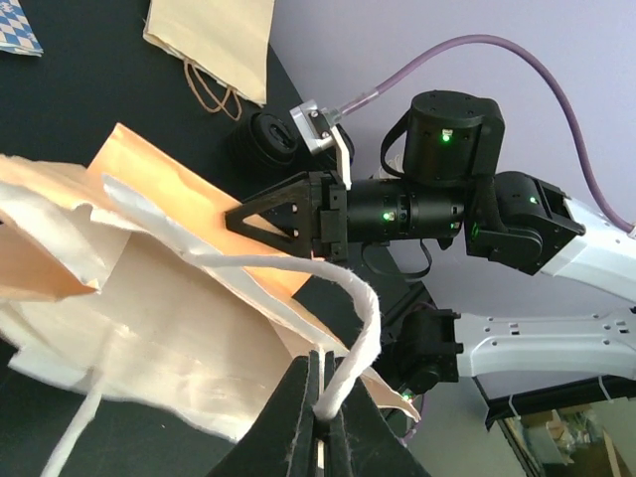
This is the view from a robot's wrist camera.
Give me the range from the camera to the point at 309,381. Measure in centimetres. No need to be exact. Depth: 8 cm.
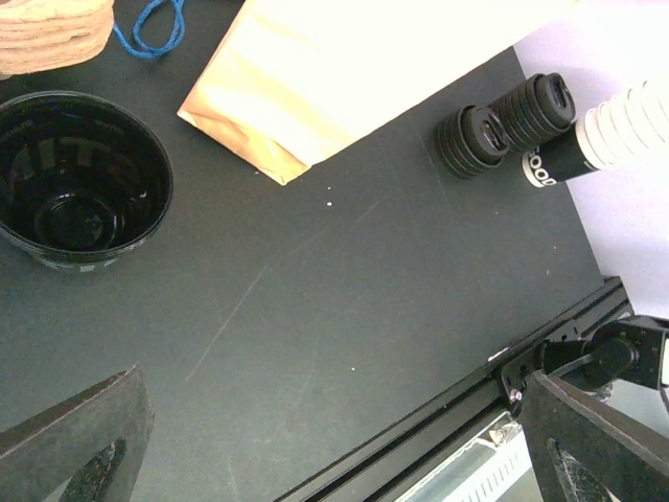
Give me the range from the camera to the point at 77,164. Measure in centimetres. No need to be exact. Depth: 26 cm.
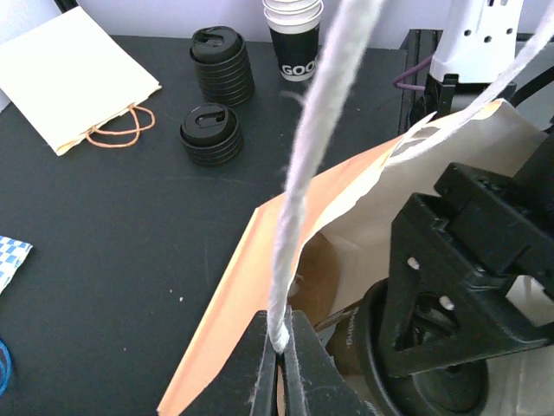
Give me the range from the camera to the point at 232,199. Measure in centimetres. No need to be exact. Depth: 47 cm.
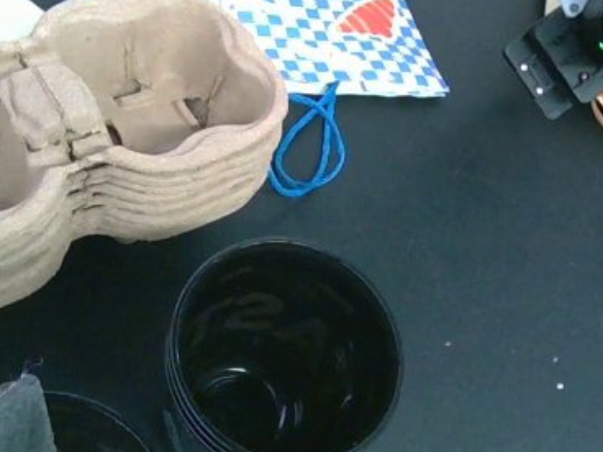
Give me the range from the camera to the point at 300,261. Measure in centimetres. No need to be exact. Depth: 26 cm.
